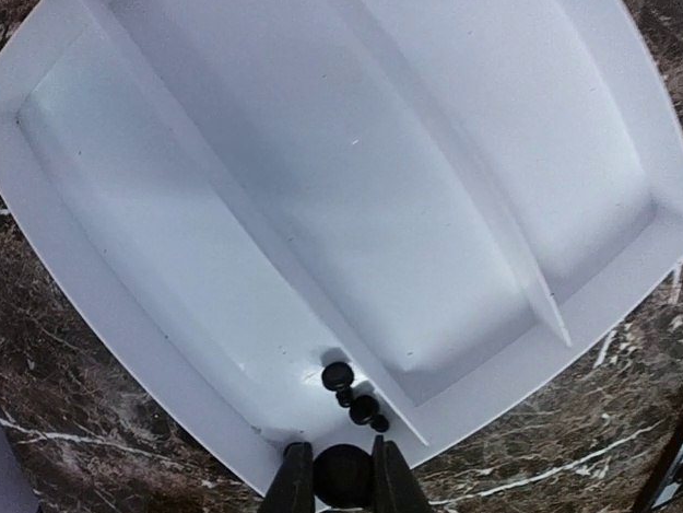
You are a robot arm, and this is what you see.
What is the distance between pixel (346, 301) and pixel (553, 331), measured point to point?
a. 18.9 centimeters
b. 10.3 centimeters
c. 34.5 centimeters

b.

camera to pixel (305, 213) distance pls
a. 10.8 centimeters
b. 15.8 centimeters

b.

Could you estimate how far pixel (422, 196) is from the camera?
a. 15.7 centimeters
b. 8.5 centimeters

a.

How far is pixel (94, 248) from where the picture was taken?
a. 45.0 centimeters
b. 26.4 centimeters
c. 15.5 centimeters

c.

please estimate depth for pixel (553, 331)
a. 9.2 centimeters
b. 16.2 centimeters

b.

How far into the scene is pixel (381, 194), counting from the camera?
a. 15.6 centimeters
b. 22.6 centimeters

a.

